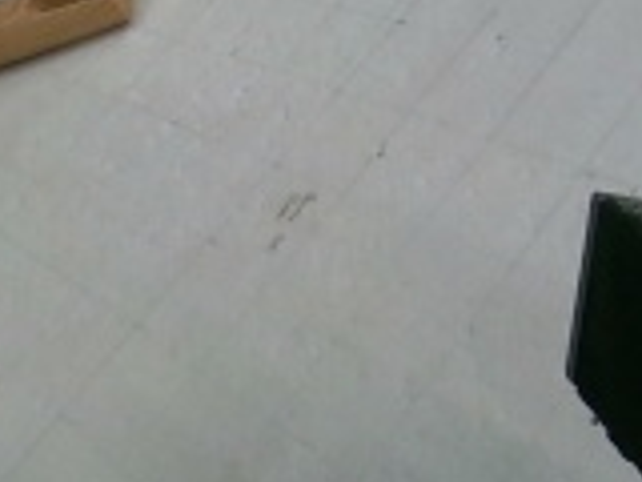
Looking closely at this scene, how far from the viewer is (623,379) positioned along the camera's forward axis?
9.8 cm

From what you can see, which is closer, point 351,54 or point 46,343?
point 46,343

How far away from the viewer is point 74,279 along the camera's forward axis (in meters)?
0.193

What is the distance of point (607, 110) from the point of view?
0.579 feet

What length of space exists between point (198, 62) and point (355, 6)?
0.139 ft

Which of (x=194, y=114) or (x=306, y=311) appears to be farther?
(x=194, y=114)

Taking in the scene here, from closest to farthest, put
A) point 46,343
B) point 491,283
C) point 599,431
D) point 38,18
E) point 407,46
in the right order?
point 599,431 < point 491,283 < point 46,343 < point 407,46 < point 38,18

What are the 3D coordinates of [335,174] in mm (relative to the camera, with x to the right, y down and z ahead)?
(2, -14, 188)

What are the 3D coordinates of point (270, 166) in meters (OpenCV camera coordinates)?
(-0.012, -0.017, 0.195)

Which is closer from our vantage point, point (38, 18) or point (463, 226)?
point (463, 226)

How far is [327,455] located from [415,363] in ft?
0.072

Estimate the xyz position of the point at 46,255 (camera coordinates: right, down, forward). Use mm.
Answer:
(-65, 3, 200)

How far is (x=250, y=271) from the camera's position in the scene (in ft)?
0.586

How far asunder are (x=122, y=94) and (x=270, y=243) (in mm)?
74

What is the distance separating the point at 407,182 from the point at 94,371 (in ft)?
0.244

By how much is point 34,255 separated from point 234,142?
0.180ft

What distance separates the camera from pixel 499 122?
0.183 meters

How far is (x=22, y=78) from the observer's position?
0.248 meters

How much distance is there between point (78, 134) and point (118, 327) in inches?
2.64

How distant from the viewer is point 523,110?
0.183 m

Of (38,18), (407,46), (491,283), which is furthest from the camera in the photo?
(38,18)

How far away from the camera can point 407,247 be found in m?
0.171

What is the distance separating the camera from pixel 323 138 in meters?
0.196
